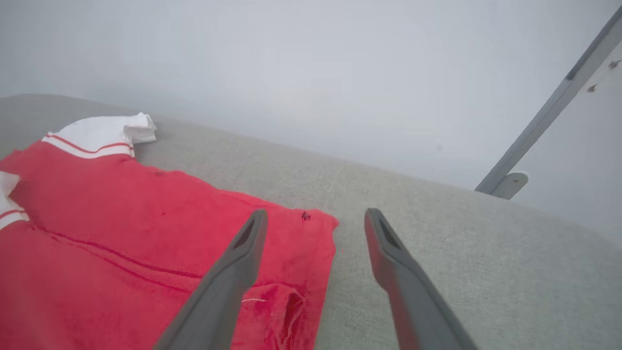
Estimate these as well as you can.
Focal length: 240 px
the slanted grey metal bar seen at 549,114 camera distance (cm) ... 42
the spot at 152,63 depth (from camera) (cm) ... 49
distance the spot at 449,283 to the slanted grey metal bar seen at 549,114 (cm) ... 41
est. distance the spot at 457,292 to the spot at 162,199 (cm) ... 31
